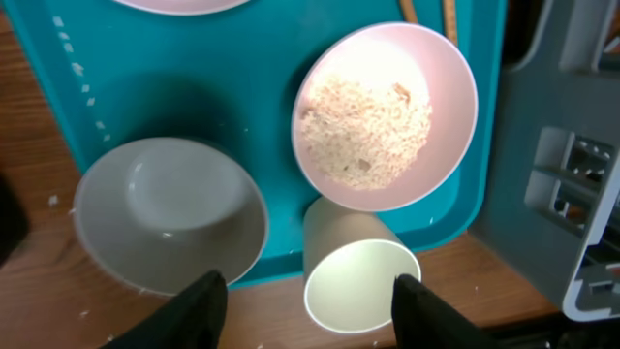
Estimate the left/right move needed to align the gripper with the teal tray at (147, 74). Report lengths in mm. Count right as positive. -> -108
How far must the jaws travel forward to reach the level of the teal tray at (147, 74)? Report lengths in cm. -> 14.6
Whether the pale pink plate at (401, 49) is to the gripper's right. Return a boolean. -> True
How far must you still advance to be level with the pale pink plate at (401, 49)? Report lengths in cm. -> 15.8
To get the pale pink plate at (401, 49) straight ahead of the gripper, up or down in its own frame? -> up
